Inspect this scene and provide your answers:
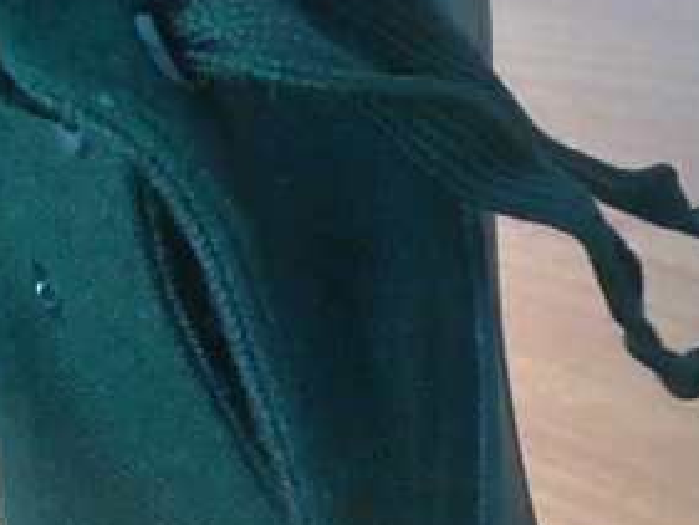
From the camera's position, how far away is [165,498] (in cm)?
9.9

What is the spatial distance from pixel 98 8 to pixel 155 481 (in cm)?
4.7

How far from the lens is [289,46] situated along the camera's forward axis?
0.099 m

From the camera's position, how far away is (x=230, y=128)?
0.096 metres

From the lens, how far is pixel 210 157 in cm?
9.3

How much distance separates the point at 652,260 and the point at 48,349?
0.198 metres

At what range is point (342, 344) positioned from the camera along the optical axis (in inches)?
3.69

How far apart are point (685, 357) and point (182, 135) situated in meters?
0.196

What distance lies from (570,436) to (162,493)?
179 mm

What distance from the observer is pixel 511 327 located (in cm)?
27.7

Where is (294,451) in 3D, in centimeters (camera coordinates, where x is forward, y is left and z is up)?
(8.5, 0.5, -1.7)

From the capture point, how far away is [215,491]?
0.096 m

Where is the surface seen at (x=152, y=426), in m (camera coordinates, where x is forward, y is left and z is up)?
(0.100, 0.020, -0.017)

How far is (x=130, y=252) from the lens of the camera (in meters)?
0.102

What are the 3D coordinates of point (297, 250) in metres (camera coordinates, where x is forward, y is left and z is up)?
(0.095, 0.005, 0.001)

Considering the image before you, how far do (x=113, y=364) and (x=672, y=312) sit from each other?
0.632ft

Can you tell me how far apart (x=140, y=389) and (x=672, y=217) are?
0.673 feet

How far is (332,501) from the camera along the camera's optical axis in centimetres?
8.4
